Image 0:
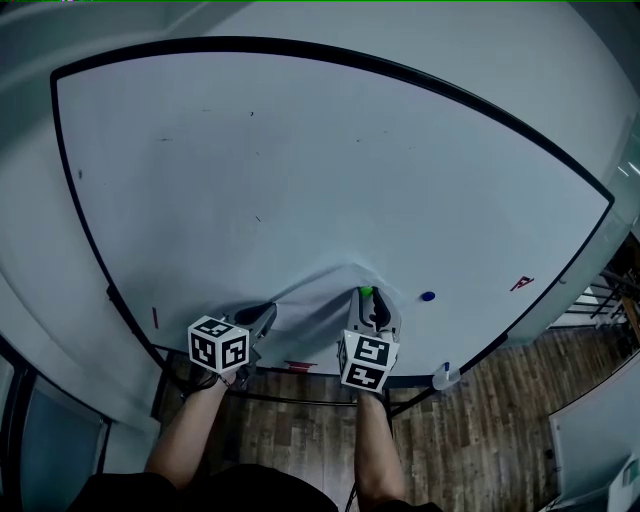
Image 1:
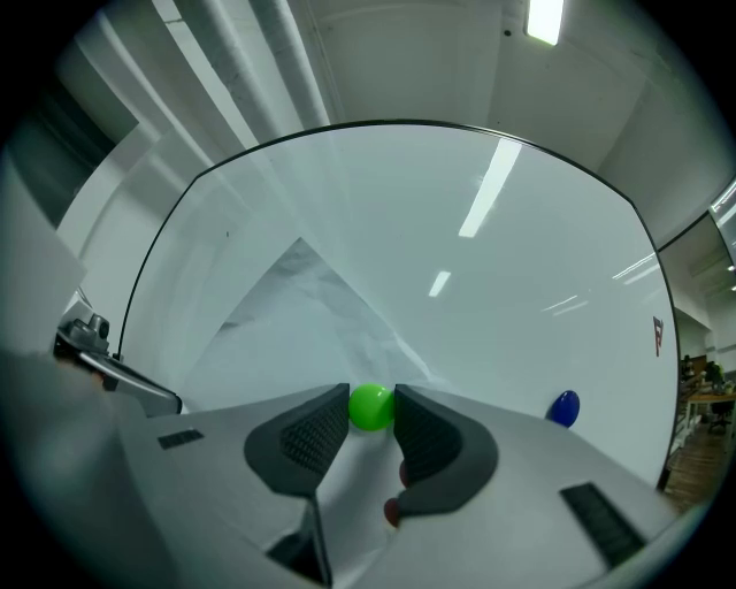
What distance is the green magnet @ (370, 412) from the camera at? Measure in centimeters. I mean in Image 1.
About 10.0 cm.
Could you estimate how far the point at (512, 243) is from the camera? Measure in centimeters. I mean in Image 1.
Approximately 12.3 cm.
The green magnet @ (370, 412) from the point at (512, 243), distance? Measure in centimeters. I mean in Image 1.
Around 17.3 cm, point to point.
